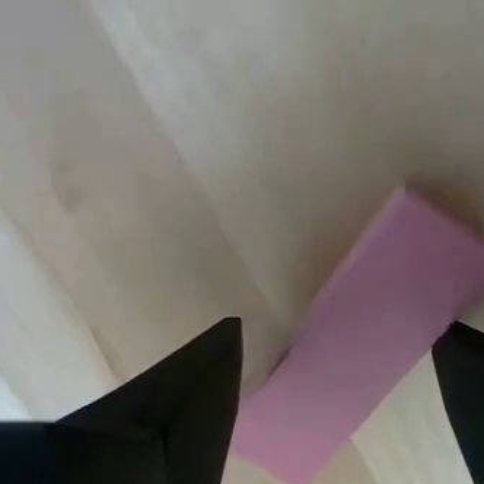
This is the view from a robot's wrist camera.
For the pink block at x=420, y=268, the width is 26 mm.
